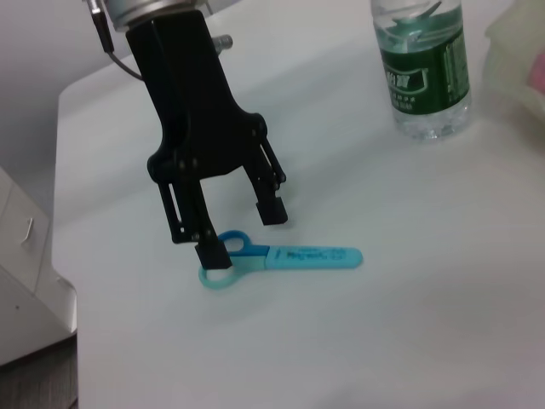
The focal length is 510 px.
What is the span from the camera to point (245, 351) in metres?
0.324

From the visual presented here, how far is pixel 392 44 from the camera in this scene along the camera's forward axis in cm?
35.5

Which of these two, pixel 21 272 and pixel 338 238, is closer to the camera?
pixel 338 238

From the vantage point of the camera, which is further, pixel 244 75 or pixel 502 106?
pixel 244 75

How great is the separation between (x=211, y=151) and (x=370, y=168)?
0.149 meters

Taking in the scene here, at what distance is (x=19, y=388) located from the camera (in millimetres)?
1414

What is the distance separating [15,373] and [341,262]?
55.90 inches

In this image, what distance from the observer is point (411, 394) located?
27.1cm

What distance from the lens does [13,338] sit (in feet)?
4.444

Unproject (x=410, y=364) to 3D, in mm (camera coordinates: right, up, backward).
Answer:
(72, -86, -282)

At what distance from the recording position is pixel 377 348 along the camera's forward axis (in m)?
0.296

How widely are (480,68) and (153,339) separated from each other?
348 millimetres

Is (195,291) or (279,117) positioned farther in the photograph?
(279,117)

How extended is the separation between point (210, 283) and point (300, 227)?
7.7 cm

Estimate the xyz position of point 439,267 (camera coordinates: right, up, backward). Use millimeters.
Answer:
(100, -38, -320)

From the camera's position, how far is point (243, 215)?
1.370ft

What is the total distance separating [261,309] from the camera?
34.3 centimetres

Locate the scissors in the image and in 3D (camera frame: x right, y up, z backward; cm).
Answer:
[294, 256], at (1.1, -3.5, -35.5)
